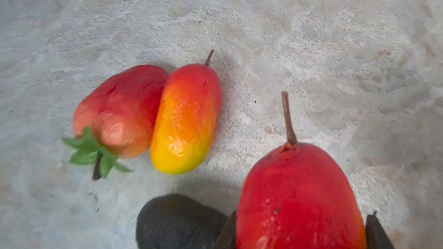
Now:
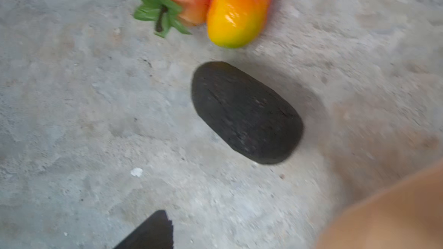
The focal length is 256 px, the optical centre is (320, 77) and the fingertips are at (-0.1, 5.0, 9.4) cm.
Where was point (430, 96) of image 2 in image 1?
[389, 188]
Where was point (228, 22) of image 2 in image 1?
[172, 154]
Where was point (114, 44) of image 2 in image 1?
[56, 180]
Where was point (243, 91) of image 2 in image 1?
[189, 238]
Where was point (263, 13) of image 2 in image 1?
[209, 134]
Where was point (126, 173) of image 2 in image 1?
out of view
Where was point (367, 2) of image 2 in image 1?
[317, 99]
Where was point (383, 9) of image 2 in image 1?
[334, 104]
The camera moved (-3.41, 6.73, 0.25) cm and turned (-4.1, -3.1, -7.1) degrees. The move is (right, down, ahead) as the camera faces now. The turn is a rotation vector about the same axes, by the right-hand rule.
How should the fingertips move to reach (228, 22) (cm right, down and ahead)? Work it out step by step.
In image 1: (172, 154)
Lens distortion: small, but non-square pixels can throw off triangulation
Estimated depth ≈ 19.9 cm
Right of the camera ≈ -7.1 cm
Down from the camera ≈ -4.0 cm
From the fingertips = (right, down, depth) - fingertips = (-7.1, -4.0, 19.9) - (-0.1, 5.0, 9.4) = (-7.0, -9.0, 10.5) cm
Between the fingers? no
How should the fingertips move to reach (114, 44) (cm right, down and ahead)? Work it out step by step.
In image 1: (56, 180)
Lens distortion: small, but non-square pixels can throw off triangulation
Estimated depth ≈ 23.1 cm
Right of the camera = (x - centre x) × depth / focal length = (114 - 320) × 23.1 / 256 = -18.6 cm
Down from the camera = (y - centre y) × depth / focal length = (44 - 77) × 23.1 / 256 = -3.0 cm
From the fingertips = (right, down, depth) - fingertips = (-18.6, -3.0, 23.1) - (-0.1, 5.0, 9.4) = (-18.5, -8.0, 13.7) cm
Between the fingers? no
